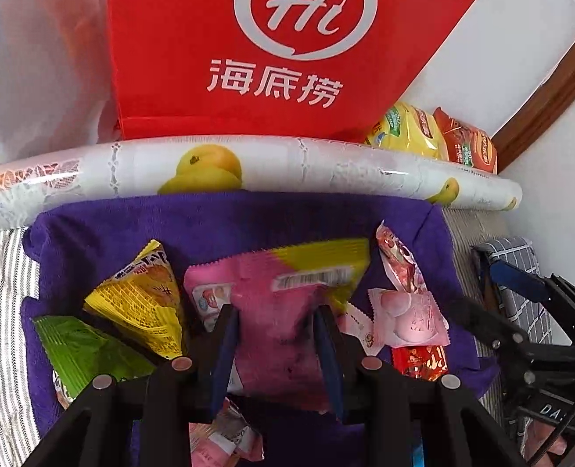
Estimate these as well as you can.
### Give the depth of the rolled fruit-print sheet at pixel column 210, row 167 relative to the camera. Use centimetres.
15 cm

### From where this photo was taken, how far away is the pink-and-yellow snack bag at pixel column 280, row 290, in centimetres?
12 cm

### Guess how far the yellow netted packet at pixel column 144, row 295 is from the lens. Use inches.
4 in

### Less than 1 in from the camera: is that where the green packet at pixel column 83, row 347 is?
no

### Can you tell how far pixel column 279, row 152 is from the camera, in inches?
7 in

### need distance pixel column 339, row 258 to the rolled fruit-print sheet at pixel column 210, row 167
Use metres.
0.09 m

